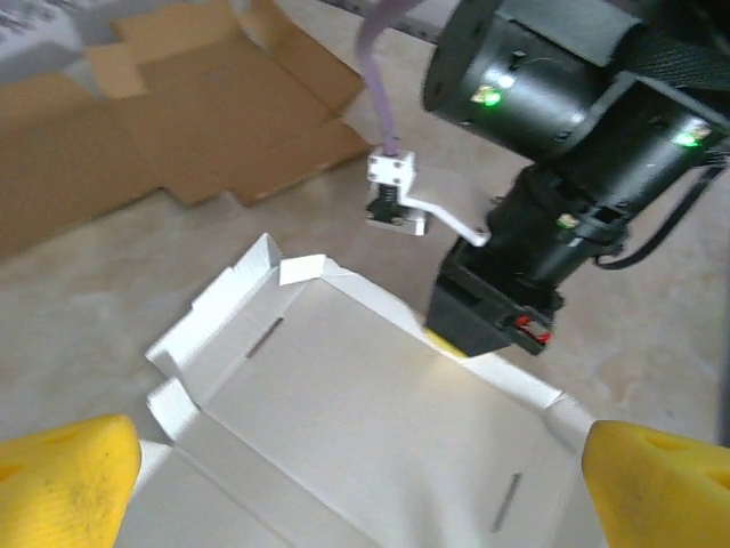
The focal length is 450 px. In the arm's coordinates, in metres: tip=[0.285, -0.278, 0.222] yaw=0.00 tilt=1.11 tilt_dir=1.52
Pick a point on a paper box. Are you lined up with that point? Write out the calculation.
Paper box: at (321, 427)
Going straight down, the gripper lands: below the image
Error right in the image: about -0.006 m
Error up in the image: about 0.071 m
Image right, in the arm's axes = (cos(yaw), sin(yaw)) = (cos(0.00), sin(0.00)) = (1.000, 0.000)
Image up, in the arm's axes = (-sin(yaw), cos(yaw)) = (0.000, 1.000)
Move = error right * image right + error up * image up = -0.006 * (1.000, 0.000) + 0.071 * (0.000, 1.000) = (-0.006, 0.071) m
New position = tip + move = (0.285, -0.278) + (-0.006, 0.071) = (0.279, -0.207) m
Length of the move = sqrt((-0.006)^2 + 0.071^2) = 0.071 m
Lined up (within 0.02 m)? 0.071 >= 0.02, so no
